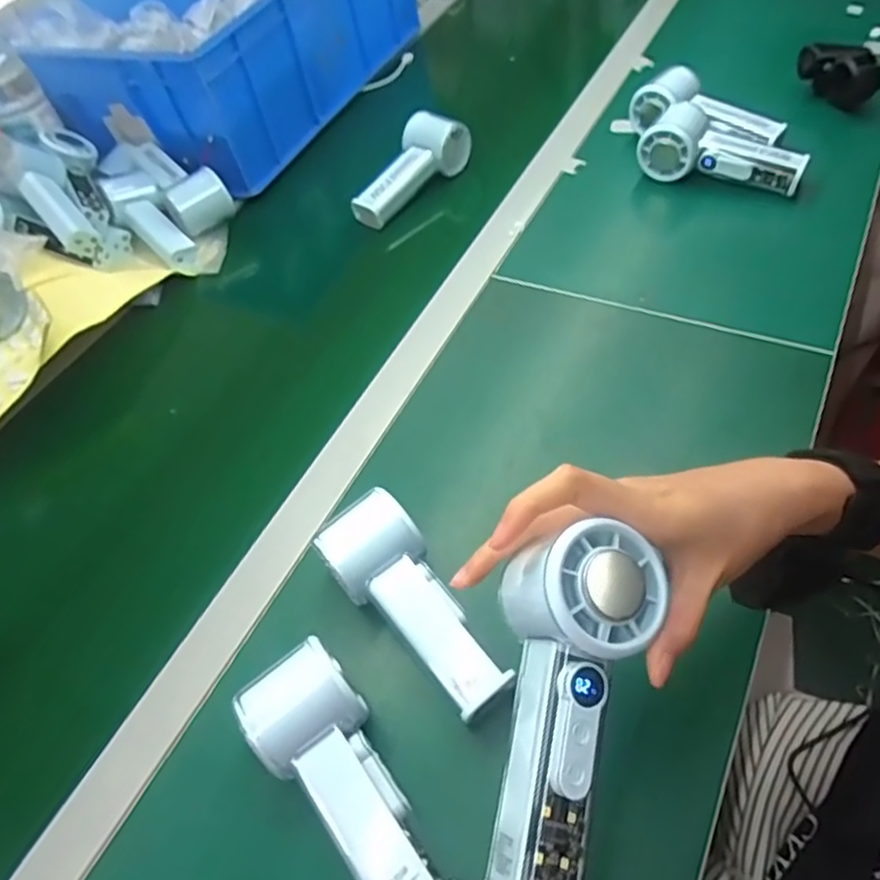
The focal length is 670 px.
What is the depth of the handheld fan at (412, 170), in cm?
72.6
